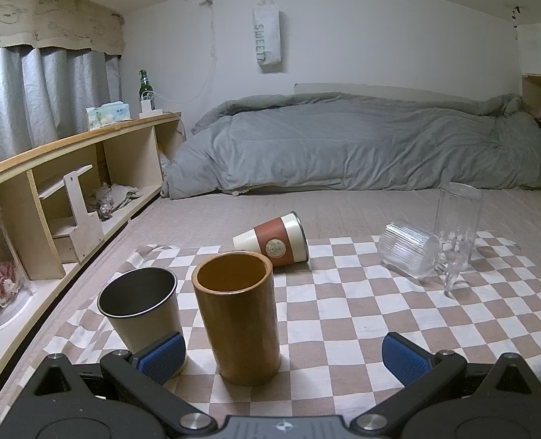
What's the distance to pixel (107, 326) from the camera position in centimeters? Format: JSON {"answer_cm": 37.4}
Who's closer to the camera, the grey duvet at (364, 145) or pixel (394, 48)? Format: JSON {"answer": "grey duvet at (364, 145)"}
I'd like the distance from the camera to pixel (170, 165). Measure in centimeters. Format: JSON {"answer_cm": 104.7}
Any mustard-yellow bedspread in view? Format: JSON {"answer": false}
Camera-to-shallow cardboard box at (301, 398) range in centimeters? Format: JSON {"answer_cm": null}
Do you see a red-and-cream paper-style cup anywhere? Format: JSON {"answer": true}
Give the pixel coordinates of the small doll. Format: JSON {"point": null}
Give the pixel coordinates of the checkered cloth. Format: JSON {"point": [344, 313]}
